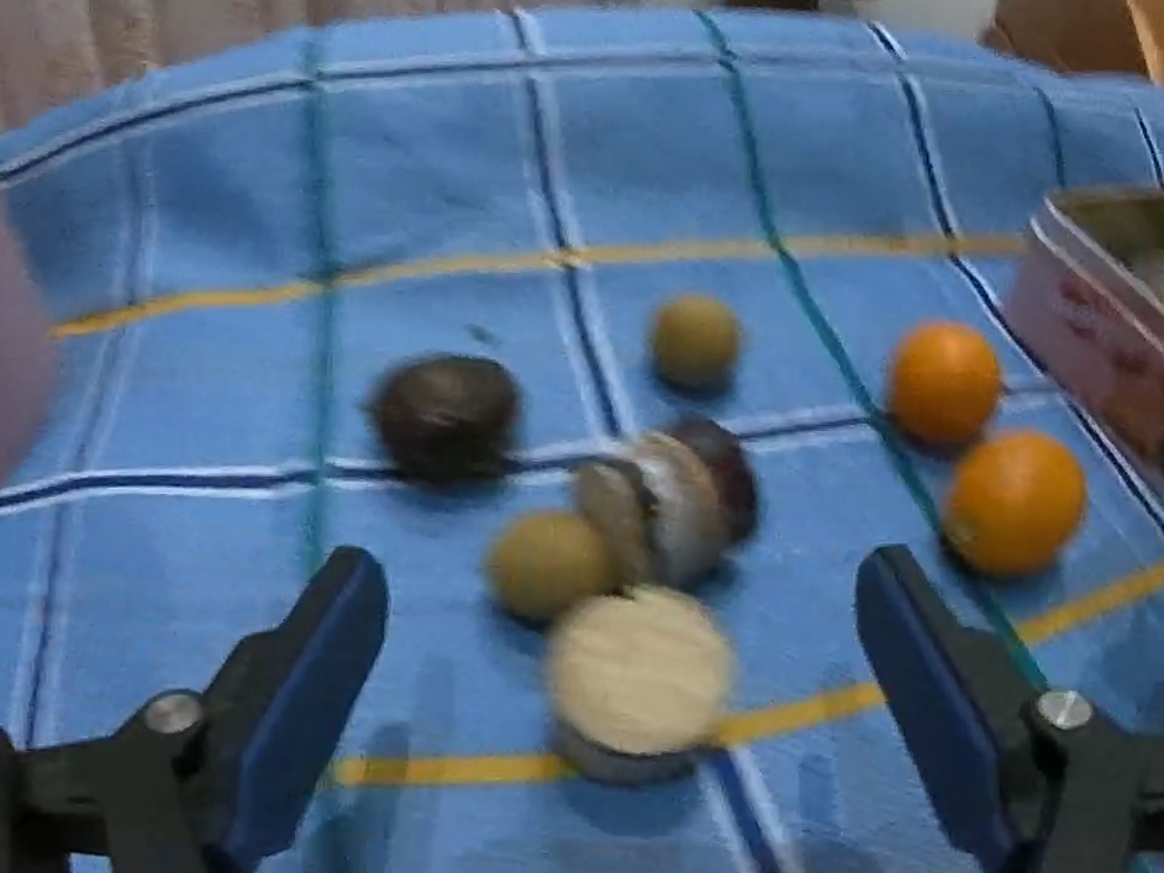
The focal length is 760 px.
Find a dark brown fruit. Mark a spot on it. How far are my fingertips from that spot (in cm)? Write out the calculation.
Where the fingertips would meet: at (617, 557), depth ≈ 13.1 cm
Dark brown fruit: at (444, 415), depth ≈ 17.4 cm
Forward = object depth − fingertip depth = 17.4 − 13.1 = 4.3 cm
Right of the fingertips ≈ -4.0 cm
Down from the fingertips ≈ -2.2 cm
Total distance = √(forward² + right² + down²) = √(4.3² + (-4.0)² + (-2.2)²) = 6.3 cm
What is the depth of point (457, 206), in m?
0.25
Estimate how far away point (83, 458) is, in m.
0.18
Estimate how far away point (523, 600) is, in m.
0.15
